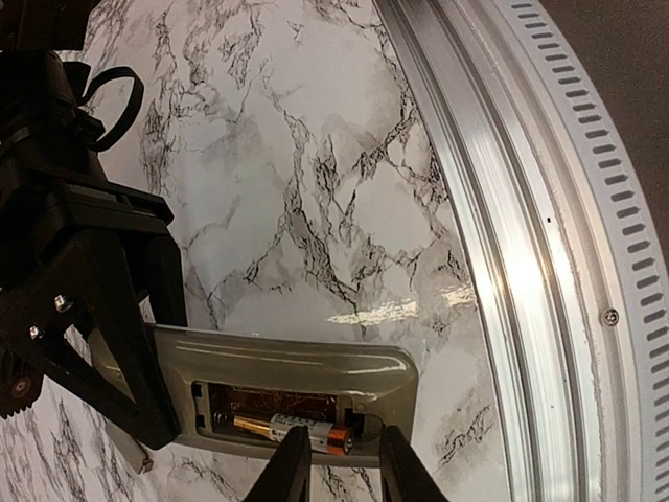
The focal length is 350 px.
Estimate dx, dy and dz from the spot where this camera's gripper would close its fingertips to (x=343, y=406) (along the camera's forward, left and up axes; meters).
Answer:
(0.016, 0.000, 0.004)

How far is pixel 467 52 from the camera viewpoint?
0.204 metres

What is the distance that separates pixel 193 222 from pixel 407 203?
14.9cm

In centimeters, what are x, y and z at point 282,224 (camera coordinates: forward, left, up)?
(21.9, 3.6, 2.1)

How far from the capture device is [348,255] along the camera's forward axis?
0.205 meters

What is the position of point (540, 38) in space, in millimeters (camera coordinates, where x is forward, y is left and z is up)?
(191, -143, 158)

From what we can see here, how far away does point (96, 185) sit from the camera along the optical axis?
0.111 m

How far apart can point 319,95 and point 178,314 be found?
0.172m

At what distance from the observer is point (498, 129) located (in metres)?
0.193

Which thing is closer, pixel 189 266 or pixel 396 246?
pixel 396 246

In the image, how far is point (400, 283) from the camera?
0.640 ft

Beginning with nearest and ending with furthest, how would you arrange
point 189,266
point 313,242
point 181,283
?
point 181,283 → point 313,242 → point 189,266

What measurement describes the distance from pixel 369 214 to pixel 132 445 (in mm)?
254

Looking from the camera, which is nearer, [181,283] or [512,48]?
[181,283]

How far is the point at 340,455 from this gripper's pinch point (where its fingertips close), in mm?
21

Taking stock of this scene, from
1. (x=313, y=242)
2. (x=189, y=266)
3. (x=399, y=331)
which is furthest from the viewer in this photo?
(x=189, y=266)

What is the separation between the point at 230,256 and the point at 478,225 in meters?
0.156

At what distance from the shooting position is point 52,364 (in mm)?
97

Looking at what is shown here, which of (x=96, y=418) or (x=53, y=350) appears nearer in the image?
(x=53, y=350)

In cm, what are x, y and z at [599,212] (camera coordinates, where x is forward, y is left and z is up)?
(16.9, -15.3, 2.7)

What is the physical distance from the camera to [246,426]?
11.2 cm

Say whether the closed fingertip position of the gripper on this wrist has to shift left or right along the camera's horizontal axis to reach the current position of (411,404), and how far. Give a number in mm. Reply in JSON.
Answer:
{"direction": "right", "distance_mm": 23}

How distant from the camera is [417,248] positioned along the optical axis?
0.196m

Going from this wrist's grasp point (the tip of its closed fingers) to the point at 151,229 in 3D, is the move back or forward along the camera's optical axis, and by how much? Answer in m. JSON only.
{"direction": "forward", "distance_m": 0.039}

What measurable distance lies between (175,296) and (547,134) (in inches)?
8.77

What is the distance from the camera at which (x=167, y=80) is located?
0.897ft

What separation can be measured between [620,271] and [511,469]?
0.131m
